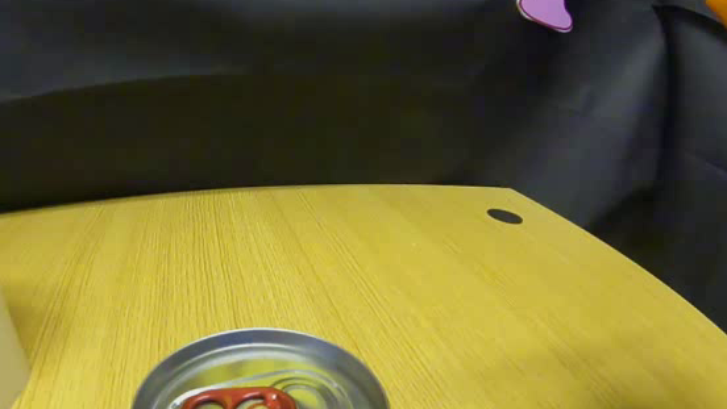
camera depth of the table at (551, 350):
288 millimetres.
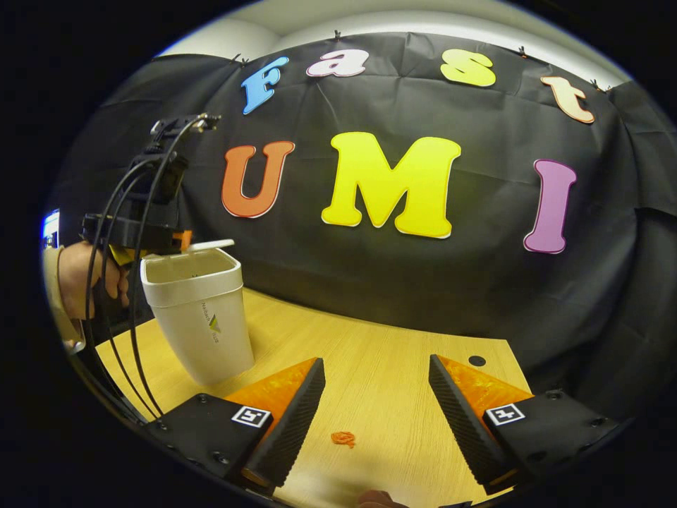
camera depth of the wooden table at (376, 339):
605 millimetres.
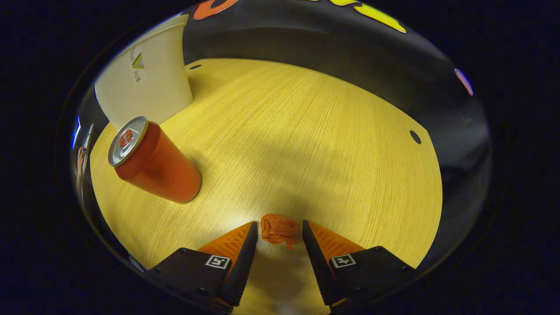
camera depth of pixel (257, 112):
223 millimetres.
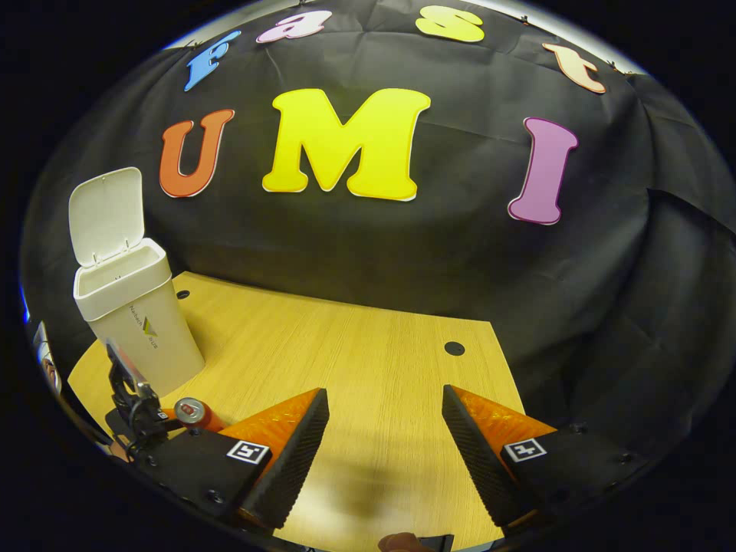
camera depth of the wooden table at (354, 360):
499 millimetres.
